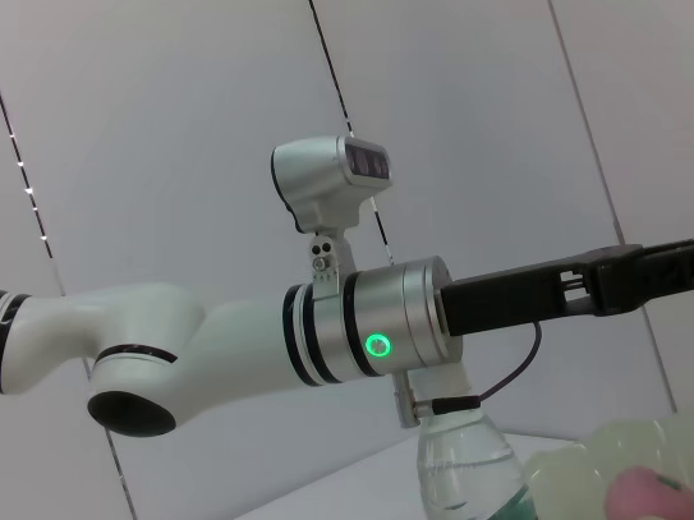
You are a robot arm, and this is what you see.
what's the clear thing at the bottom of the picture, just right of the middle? a plastic bottle
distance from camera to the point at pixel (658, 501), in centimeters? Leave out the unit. 50.4
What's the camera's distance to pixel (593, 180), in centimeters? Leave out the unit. 69.5
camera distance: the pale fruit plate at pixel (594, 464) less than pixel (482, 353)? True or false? true
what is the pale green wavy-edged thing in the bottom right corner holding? something round and pink
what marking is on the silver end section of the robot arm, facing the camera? a glowing green ring
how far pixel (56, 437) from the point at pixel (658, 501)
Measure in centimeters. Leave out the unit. 64.4
